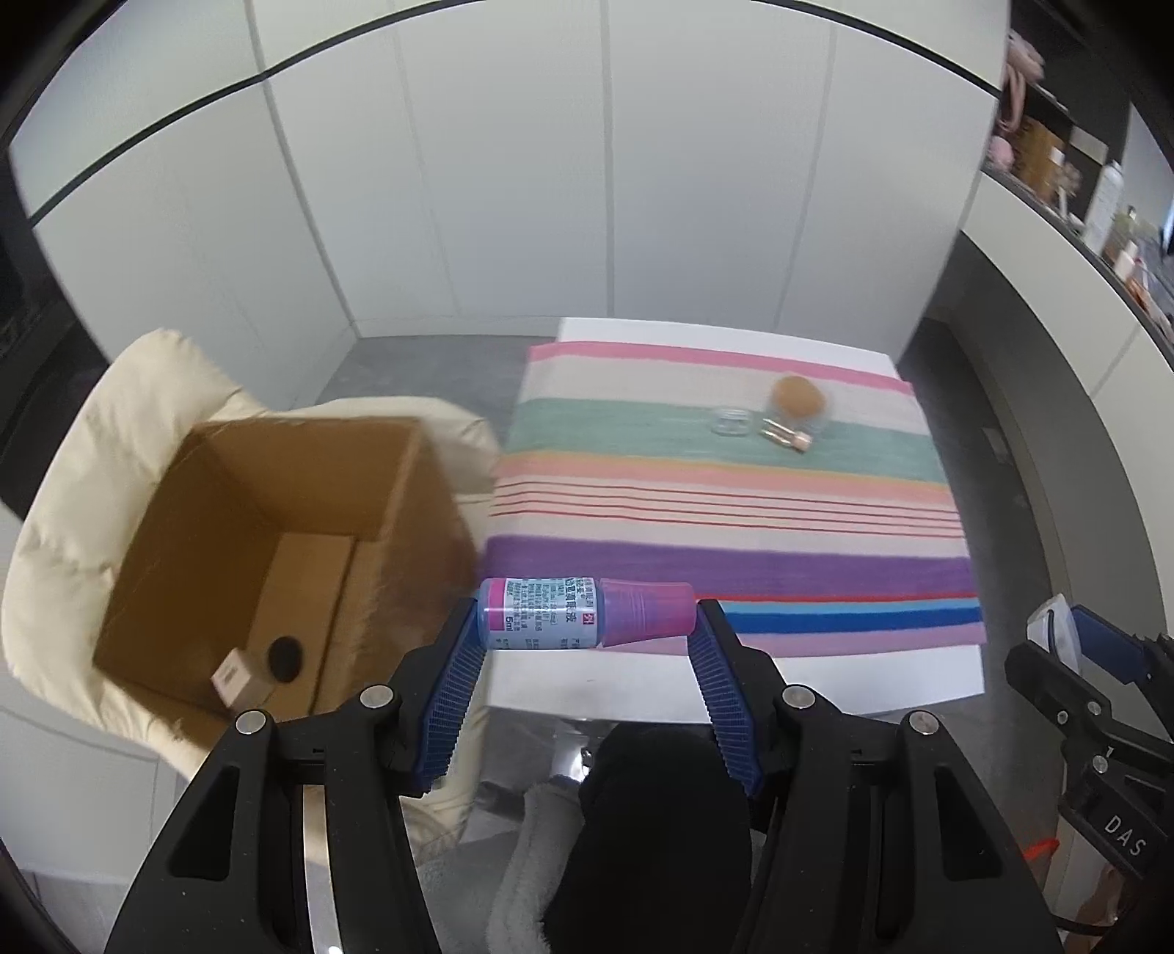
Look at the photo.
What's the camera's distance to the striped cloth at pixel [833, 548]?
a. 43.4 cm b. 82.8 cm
a.
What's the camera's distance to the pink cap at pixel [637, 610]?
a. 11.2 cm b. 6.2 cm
a.
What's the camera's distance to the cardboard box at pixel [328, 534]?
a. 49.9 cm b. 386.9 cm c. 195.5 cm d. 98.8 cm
a.
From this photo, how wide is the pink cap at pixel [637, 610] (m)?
0.015 m
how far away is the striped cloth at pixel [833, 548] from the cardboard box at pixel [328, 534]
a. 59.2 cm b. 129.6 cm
a.
